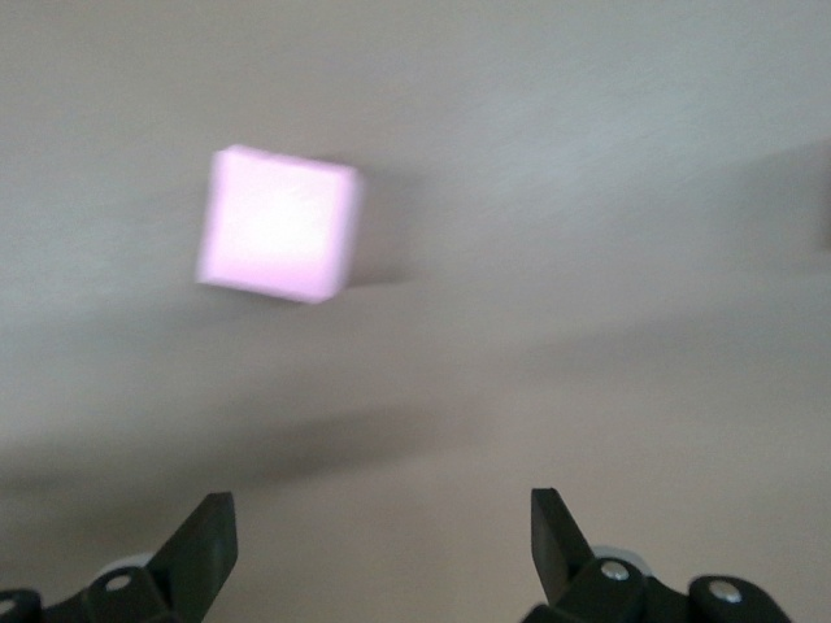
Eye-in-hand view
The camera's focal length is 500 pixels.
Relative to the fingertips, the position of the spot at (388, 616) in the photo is lower.
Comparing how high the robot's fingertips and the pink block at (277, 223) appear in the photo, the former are lower.
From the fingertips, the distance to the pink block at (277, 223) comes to 136 millimeters.
